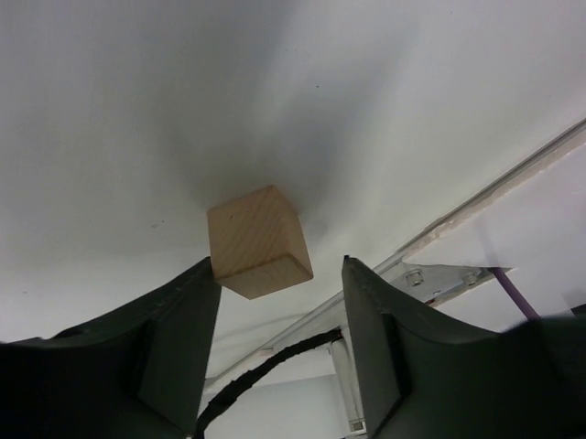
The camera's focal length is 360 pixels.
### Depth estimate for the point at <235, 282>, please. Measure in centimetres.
13.0

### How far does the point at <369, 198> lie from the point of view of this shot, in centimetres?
15.8

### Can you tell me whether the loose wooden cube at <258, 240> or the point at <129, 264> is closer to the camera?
loose wooden cube at <258, 240>

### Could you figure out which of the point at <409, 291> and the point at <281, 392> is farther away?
point at <281, 392>

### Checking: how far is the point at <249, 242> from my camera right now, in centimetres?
12.6

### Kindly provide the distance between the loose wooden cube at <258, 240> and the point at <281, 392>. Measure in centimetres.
55.3

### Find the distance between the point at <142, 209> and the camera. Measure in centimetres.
13.0

